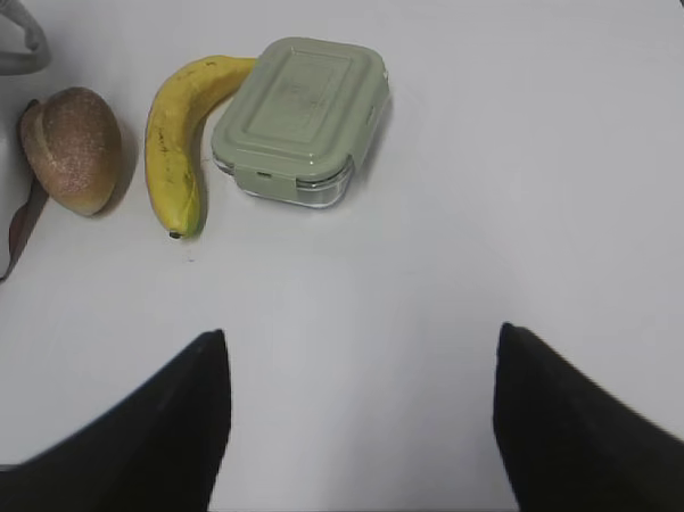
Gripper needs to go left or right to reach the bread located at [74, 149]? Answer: From what I can see, left.
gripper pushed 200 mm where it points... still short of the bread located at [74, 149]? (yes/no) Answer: yes
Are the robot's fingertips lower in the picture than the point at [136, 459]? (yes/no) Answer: No.
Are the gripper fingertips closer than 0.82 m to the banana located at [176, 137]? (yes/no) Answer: yes
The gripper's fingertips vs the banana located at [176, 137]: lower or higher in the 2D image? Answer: In the 2D image, the gripper's fingertips appear lower than the banana located at [176, 137].
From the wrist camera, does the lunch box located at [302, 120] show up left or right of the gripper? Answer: It's left for the lunch box located at [302, 120].
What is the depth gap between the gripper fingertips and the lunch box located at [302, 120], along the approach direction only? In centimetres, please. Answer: Close to 29.9 cm.
